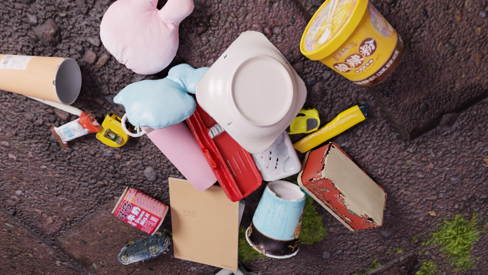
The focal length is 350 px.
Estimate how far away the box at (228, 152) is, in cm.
62.0
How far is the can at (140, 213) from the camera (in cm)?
70.6
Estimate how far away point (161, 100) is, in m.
0.53
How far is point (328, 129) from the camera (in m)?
0.63
